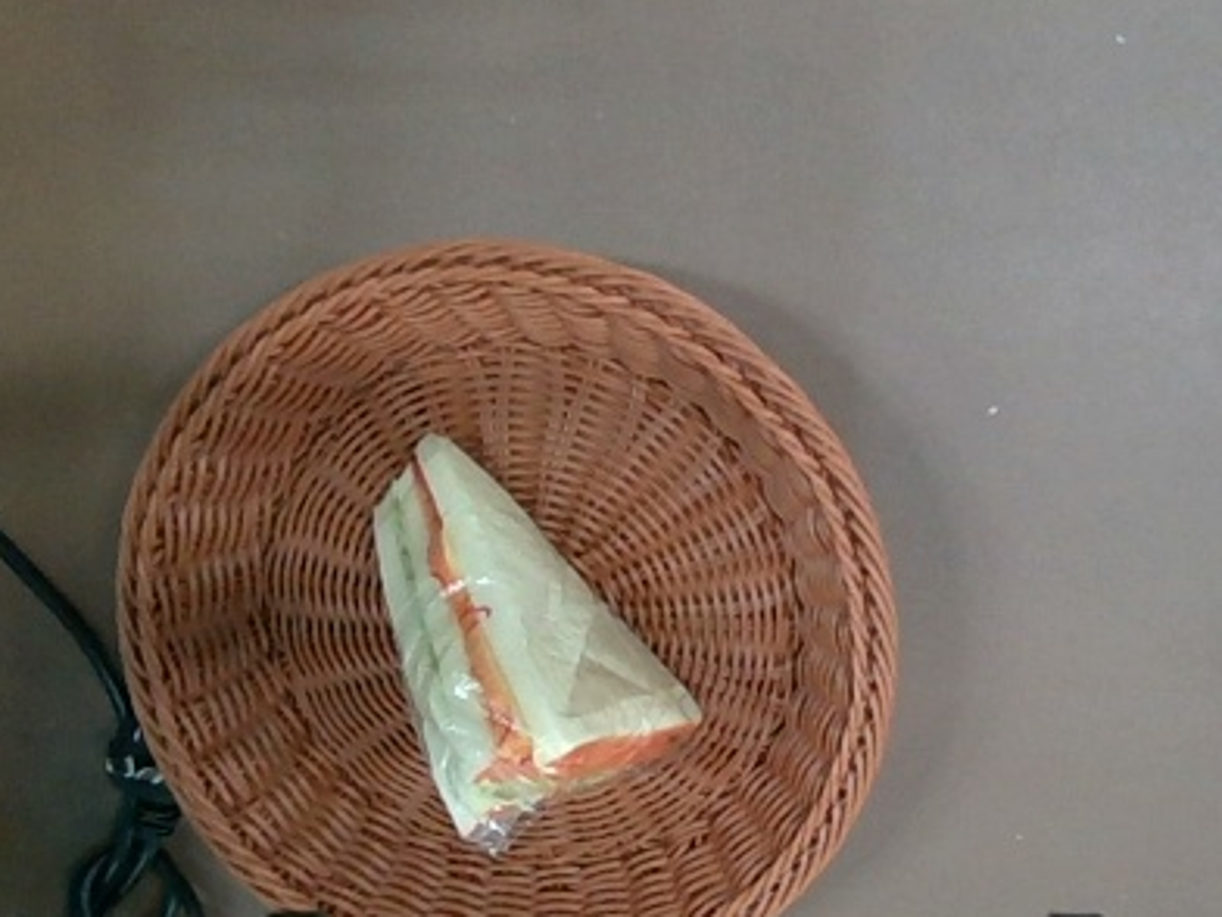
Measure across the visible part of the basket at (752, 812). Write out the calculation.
True size ≈ 28.9 cm
Edges: (120, 622), (893, 622)
Size in the image = 893 − 120 = 773 px
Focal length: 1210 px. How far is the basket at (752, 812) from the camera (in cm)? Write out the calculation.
Depth = focal length × true size / size in the image = 1210 × 28.9 / 773 = 45.2 cm
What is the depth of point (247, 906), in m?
0.538
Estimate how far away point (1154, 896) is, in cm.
51.4
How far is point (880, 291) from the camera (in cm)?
46.2
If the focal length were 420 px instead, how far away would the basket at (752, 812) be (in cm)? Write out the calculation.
Depth = focal length × true size / size in the image = 420 × 28.9 / 773 = 15.7 cm
